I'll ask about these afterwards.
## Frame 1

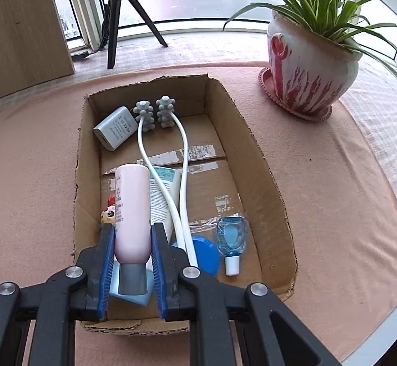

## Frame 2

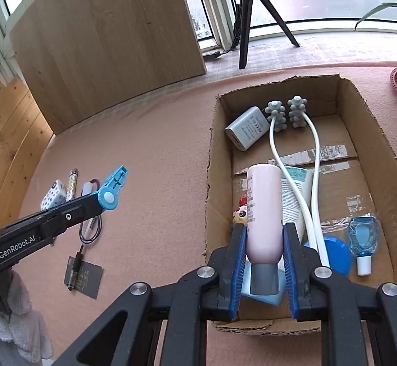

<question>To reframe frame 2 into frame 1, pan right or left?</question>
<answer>right</answer>
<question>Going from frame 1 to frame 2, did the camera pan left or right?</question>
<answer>left</answer>
